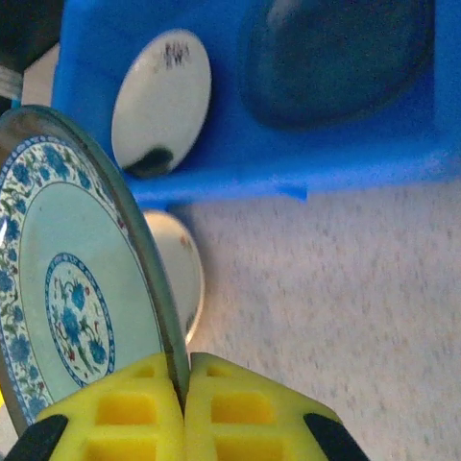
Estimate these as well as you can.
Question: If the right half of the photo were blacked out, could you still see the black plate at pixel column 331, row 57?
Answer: No

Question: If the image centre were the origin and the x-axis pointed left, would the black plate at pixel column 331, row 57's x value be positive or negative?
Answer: Negative

